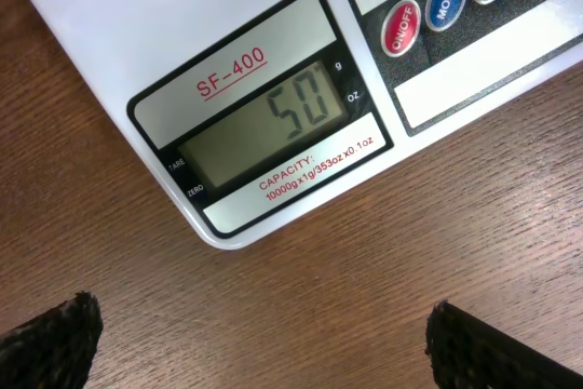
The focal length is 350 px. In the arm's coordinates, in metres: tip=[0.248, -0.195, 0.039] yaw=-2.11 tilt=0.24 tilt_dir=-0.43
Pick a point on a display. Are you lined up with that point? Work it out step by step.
Display: at (260, 123)
Where the gripper would land: (271, 252)
Error right in the picture ≈ -0.004 m
Error up in the picture ≈ 0.051 m
Picture right, in the arm's axes = (cos(yaw), sin(yaw)) = (cos(-2.11), sin(-2.11)) = (-0.513, -0.858)
Picture up, in the arm's axes = (-sin(yaw), cos(yaw)) = (0.858, -0.513)
Move = error right × picture right + error up × picture up = -0.004 × (-0.513, -0.858) + 0.051 × (0.858, -0.513) = (0.046, -0.023) m
New position = tip + move = (0.248, -0.195) + (0.046, -0.023) = (0.294, -0.218) m
Length of the move = √(0.046² + (-0.023)²) = 0.051 m
Lined up (within 0.02 m)? 0.051 ≥ 0.02, so no
